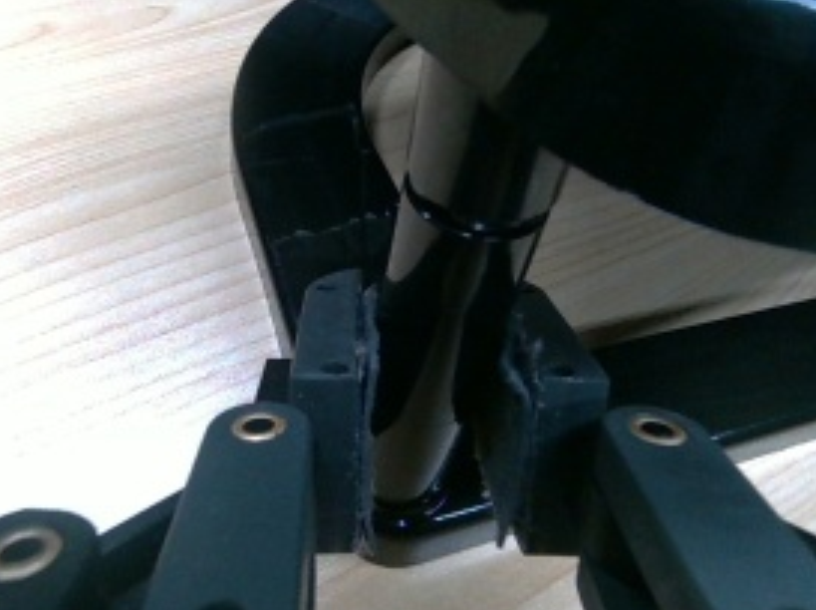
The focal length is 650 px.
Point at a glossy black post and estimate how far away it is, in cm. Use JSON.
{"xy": [485, 177], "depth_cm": 6.9}
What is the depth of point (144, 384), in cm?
13.7
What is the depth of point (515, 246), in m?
0.08
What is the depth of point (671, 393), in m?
0.12
